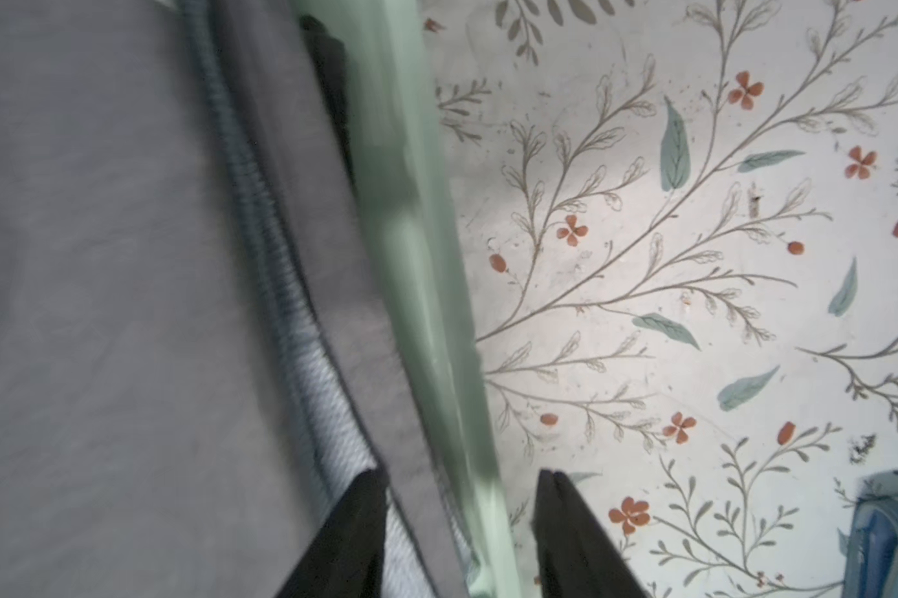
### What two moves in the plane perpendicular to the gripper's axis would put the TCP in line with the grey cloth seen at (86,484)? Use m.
Left: 0.115 metres, then down: 0.029 metres

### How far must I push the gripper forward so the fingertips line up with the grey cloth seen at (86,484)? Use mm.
About 23 millimetres

